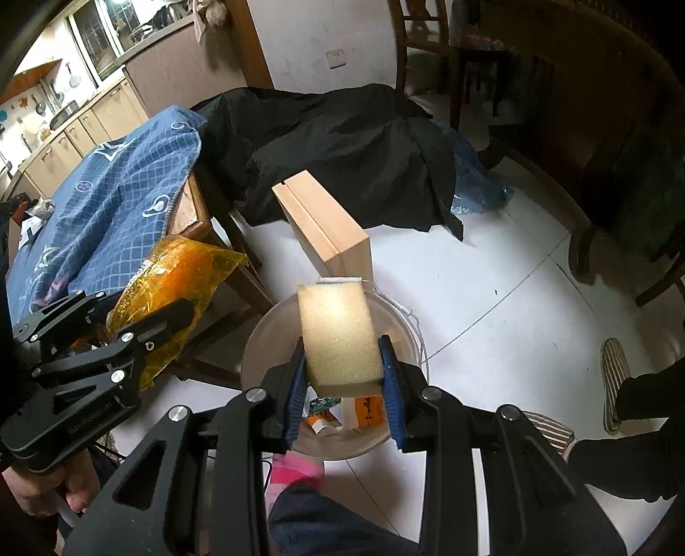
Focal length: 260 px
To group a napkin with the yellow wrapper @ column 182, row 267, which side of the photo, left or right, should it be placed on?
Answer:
Left
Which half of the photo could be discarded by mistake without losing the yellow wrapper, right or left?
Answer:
Right
